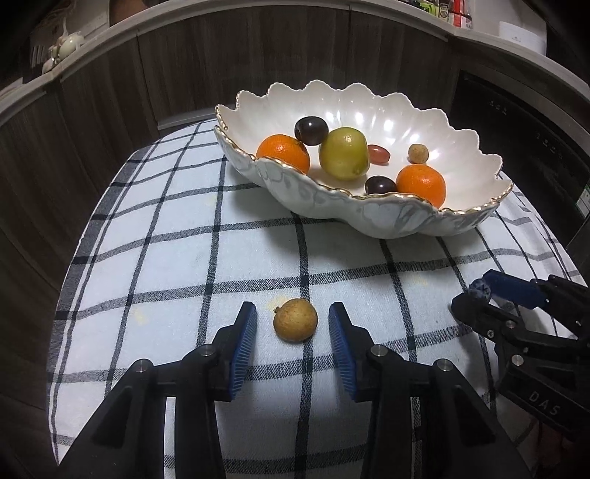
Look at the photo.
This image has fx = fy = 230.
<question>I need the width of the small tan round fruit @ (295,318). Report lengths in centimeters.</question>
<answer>2.2</answer>
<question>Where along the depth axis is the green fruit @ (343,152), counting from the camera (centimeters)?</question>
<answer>16.5</answer>
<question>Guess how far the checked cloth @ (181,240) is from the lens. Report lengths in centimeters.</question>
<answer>15.8</answer>
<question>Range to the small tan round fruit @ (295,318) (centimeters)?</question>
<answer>10.7</answer>
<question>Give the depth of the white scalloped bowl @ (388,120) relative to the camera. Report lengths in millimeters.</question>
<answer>257</answer>
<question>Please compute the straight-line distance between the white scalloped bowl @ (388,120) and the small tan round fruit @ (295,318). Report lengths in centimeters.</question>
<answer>29.3</answer>
